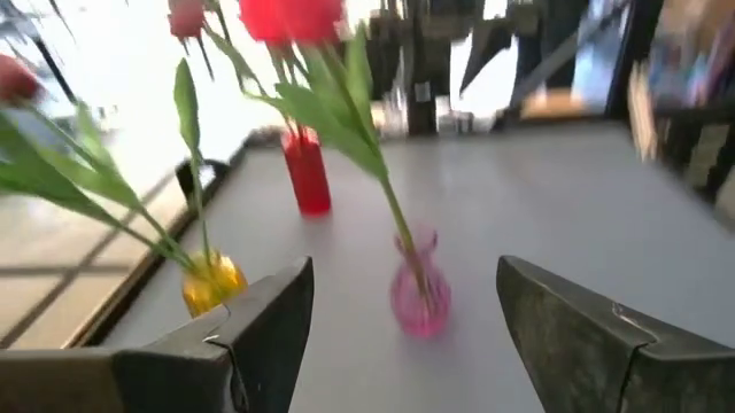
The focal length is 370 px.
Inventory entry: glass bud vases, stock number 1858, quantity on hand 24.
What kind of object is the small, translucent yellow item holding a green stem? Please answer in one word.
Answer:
Vase
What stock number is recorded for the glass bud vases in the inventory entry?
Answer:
Stock number 1858
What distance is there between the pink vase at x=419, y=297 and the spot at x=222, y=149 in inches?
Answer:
roughly 22.8 inches
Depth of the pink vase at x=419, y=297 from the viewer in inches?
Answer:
roughly 13.8 inches
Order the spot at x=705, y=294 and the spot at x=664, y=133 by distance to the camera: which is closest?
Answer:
the spot at x=705, y=294
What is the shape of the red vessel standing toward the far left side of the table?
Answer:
A tall, narrow cylinder
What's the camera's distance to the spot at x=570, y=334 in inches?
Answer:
roughly 2.9 inches
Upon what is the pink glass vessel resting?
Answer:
A grey table
